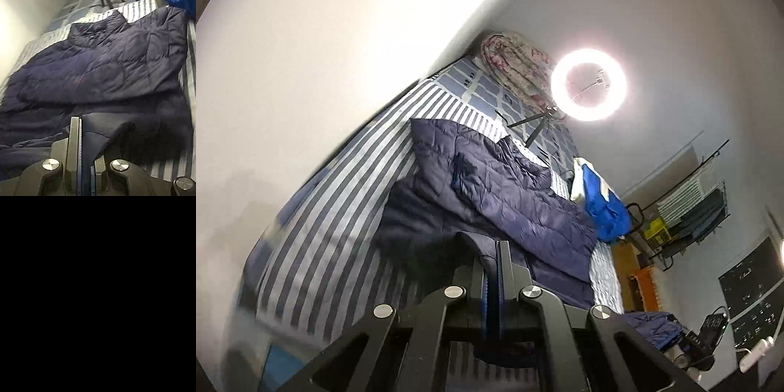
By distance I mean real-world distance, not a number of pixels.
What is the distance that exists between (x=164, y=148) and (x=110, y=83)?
18.3 cm

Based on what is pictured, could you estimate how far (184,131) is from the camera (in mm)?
296

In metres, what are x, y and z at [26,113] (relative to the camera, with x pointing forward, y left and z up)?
(0.529, 0.187, -0.045)

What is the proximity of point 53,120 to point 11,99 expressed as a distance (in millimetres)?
219

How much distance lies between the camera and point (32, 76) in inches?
24.81

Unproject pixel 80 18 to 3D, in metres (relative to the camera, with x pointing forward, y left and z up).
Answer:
(0.867, 0.075, 0.343)

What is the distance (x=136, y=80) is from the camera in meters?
0.400

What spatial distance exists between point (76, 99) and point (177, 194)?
397 mm

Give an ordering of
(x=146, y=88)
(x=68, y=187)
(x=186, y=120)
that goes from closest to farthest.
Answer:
(x=68, y=187) < (x=186, y=120) < (x=146, y=88)

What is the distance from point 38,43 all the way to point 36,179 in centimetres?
87.0

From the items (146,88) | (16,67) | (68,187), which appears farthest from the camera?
(16,67)

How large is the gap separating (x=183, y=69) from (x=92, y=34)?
0.329m

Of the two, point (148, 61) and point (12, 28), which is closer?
point (148, 61)

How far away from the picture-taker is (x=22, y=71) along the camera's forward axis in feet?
2.271

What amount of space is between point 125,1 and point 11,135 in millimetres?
663

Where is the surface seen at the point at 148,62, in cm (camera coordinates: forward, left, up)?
(41.2, -10.3, 6.9)

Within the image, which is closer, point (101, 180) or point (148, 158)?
point (101, 180)

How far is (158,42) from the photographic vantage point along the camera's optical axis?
0.418 meters

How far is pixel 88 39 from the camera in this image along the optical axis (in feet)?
2.013

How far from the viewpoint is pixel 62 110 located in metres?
0.473

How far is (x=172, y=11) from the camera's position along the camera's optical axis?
1.410 feet

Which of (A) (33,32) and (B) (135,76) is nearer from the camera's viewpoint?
(B) (135,76)

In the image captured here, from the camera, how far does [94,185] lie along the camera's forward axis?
81 millimetres
